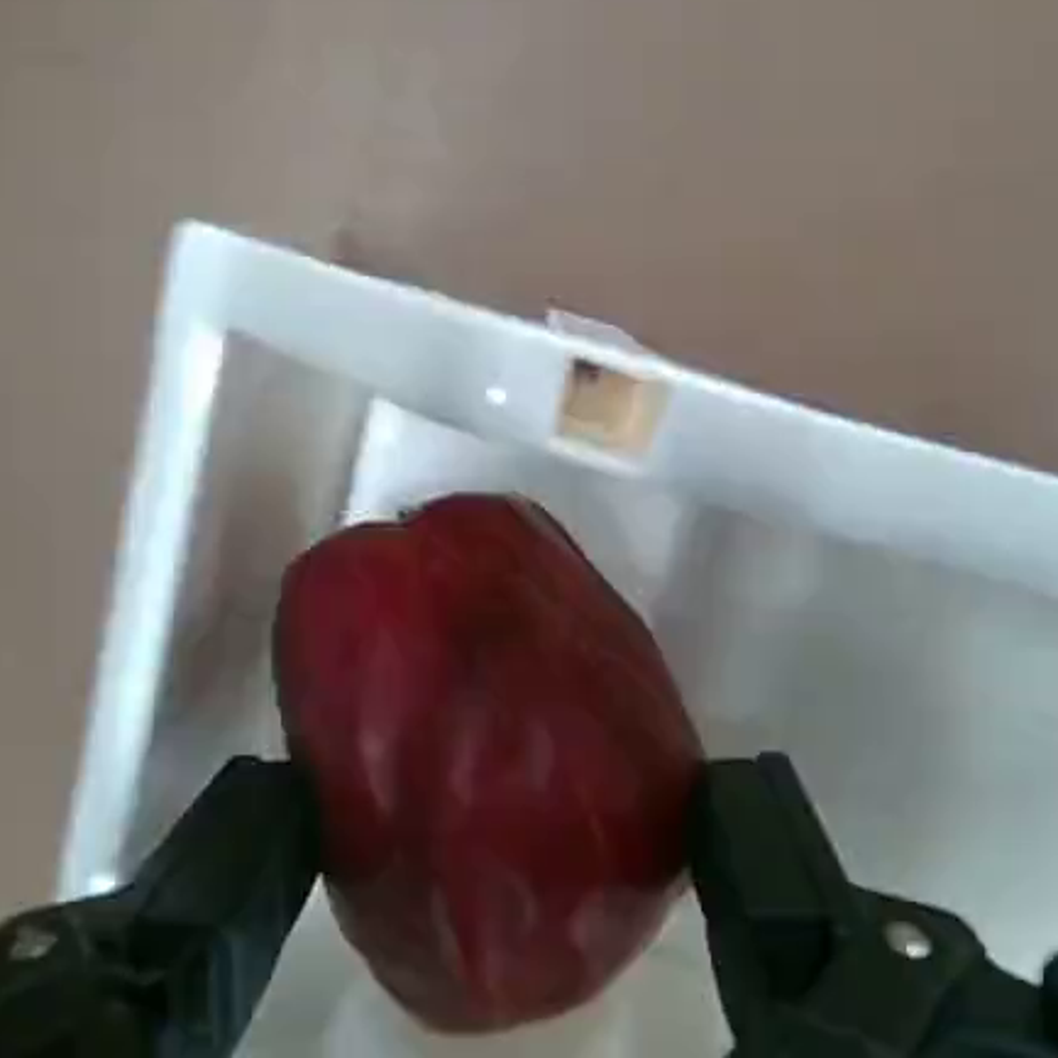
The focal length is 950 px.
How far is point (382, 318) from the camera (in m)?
0.100
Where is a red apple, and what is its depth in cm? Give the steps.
Position in the image: (487, 756)
Opposite edges: (411, 512), (579, 1002)
Apparent span = sqrt((579 - 411)^2 + (1002 - 512)^2) = 518 px
Actual span: about 7.1 cm
Distance from the camera = focal length * actual span / apparent span = 950 * 7.1 / 518 = 13.0 cm
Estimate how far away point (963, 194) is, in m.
0.194
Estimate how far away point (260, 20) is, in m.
0.185
